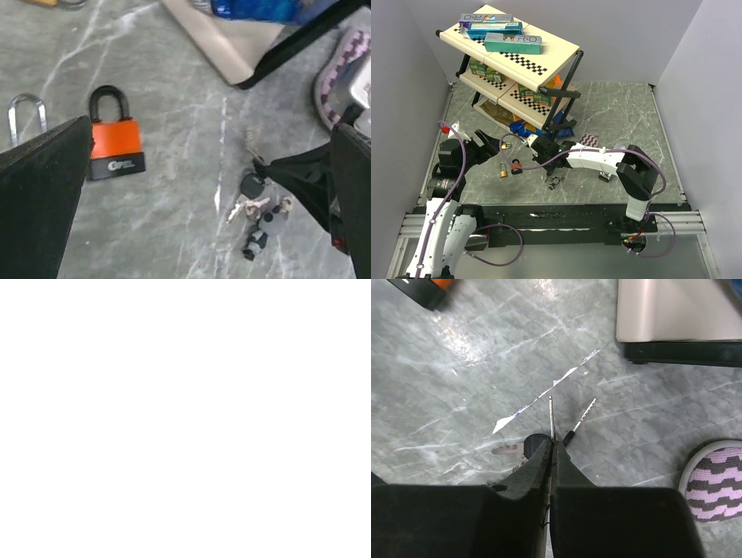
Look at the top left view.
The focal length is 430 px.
the depth at the orange padlock at (115, 144)? Give it in centimetres. Answer: around 32.4 cm
Horizontal alignment with the orange padlock at (115, 144) requires moving which way, left or right? Answer: left
